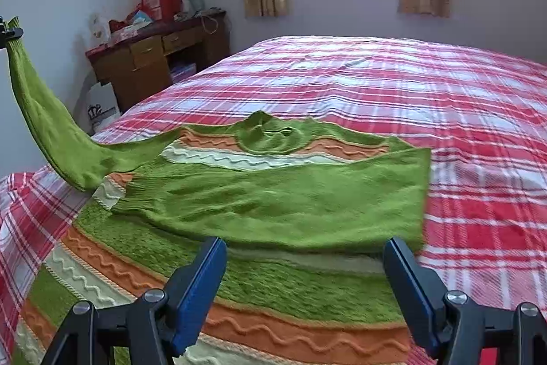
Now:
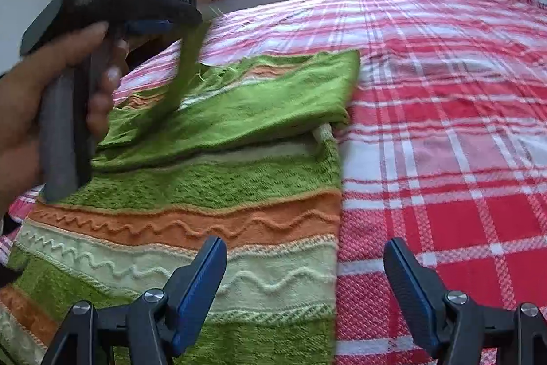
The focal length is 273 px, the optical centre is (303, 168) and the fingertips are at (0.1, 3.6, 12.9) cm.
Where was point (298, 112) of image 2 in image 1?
[380, 229]
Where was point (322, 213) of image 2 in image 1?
[400, 343]
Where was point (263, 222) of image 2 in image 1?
[349, 345]
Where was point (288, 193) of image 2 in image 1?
[371, 319]
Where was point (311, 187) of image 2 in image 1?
[391, 316]
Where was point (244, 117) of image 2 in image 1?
[321, 212]
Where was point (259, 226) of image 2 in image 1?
[346, 348]
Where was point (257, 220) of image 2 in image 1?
[344, 342]
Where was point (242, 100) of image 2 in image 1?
[317, 188]
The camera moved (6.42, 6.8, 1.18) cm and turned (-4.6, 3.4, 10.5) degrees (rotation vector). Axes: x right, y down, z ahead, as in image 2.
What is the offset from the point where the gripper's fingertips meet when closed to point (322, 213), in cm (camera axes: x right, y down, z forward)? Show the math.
Same point in image 1: (400, 343)
Lens distortion: too large to triangulate
Depth ≈ 14.9 cm
Right of the camera = (x - centre x) × depth / focal length = (322 - 303) × 14.9 / 273 = 1.0 cm
Down from the camera = (y - centre y) × depth / focal length = (213 - 168) × 14.9 / 273 = 2.5 cm
From the fingertips = (right, down, depth) - fingertips = (1.0, 2.5, 14.9) - (0.1, 3.6, 12.9) = (0.9, -1.1, 2.0) cm
Between the fingers? no
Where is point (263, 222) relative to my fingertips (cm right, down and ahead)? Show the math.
Same point in image 1: (349, 345)
Lens distortion: too large to triangulate
Depth ≈ 15.3 cm
Right of the camera = (x - centre x) × depth / focal length = (263 - 303) × 15.3 / 273 = -2.2 cm
Down from the camera = (y - centre y) × depth / focal length = (222 - 168) × 15.3 / 273 = 3.0 cm
From the fingertips = (right, down, depth) - fingertips = (-2.2, 3.0, 15.3) - (0.1, 3.6, 12.9) = (-2.3, -0.6, 2.4) cm
Between the fingers? no
